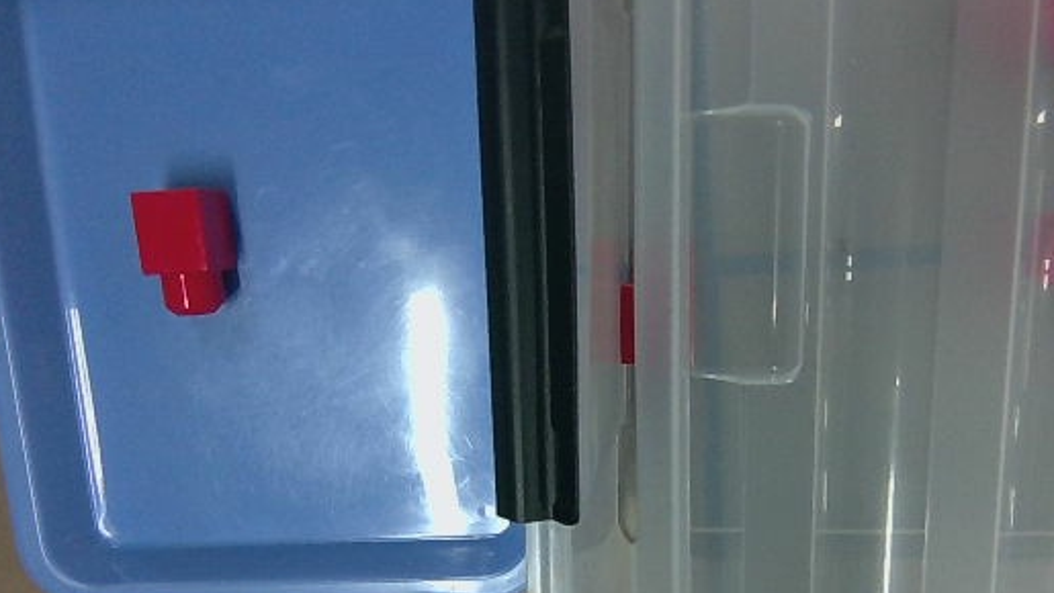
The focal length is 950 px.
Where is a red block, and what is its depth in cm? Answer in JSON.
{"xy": [183, 225], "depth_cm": 43.1}
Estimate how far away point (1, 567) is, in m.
0.497
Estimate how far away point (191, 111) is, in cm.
45.0
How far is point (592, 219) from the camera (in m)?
0.291
